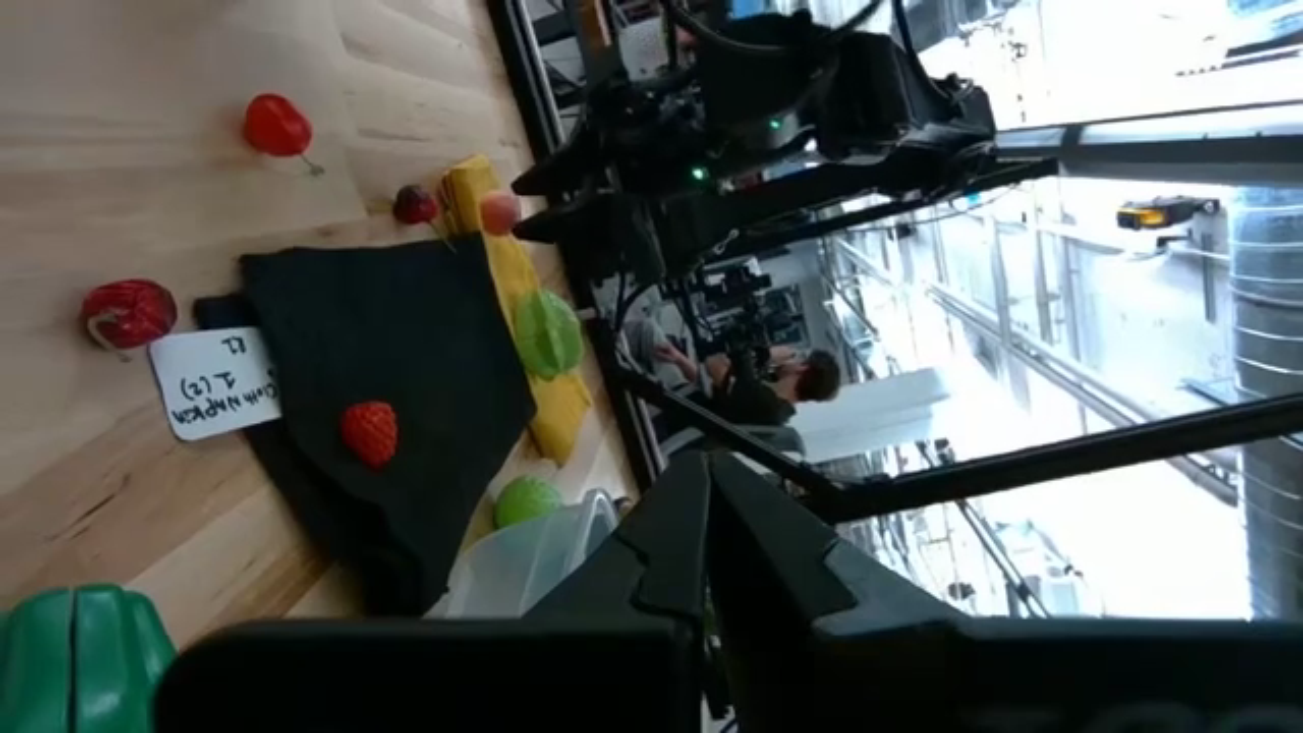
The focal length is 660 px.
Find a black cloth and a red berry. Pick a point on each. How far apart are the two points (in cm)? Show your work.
Black cloth: pixel (381, 324), depth ≈ 32.9 cm
Red berry: pixel (369, 426), depth ≈ 28.2 cm
Difference in the image plane ≈ 4.9 cm
Depth difference = 32.9 - 28.2 = 4.7 cm
Total distance = √(difference in the image plane² + depth difference²) = √(4.9² + 4.7²) = 6.8 cm
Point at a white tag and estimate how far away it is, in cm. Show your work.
Pixel: (214, 373)
Opposite edges: (160, 394), (270, 364)
Span in pixels = √((270 - 160)² + (394 - 364)²) = 114 px
True span ≈ 4.1 cm
Depth = focal length × true span / span in pixels = 660 × 4.1 / 114 = 23.7 cm
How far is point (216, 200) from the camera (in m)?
0.251
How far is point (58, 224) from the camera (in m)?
0.190
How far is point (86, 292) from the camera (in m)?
0.193
